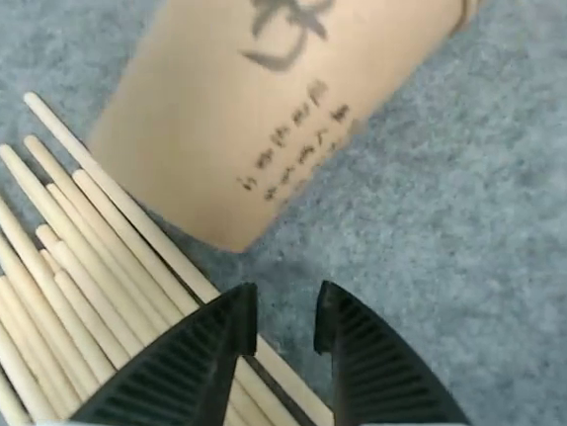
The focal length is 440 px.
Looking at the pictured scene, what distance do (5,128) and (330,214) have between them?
152 mm

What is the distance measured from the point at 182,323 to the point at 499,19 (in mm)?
138

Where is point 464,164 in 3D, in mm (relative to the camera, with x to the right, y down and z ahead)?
(57, -15, 140)

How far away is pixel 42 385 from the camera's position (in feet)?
0.506

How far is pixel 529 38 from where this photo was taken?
0.144 m

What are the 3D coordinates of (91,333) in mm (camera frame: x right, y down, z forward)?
(-67, 42, 157)

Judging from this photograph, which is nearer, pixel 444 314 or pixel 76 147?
pixel 444 314

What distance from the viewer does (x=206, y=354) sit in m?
0.095

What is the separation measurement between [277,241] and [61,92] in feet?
0.396

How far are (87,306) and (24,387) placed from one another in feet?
0.114

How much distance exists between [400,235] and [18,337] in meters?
0.140

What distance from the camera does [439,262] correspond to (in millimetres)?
136

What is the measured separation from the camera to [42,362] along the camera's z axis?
0.519ft

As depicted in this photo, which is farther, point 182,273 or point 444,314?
point 182,273

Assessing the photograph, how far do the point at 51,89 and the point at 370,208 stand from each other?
15.0 centimetres

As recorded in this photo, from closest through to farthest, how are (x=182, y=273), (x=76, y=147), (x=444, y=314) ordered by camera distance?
(x=444, y=314), (x=182, y=273), (x=76, y=147)

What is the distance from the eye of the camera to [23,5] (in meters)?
0.215

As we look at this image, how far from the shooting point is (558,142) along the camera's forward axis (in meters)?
0.134

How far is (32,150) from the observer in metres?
0.188

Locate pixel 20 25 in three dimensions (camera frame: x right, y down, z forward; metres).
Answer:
(-0.125, -0.089, 0.213)

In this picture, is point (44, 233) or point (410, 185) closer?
point (410, 185)

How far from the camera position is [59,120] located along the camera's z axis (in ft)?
0.626

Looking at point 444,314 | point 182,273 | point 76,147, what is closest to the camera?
point 444,314
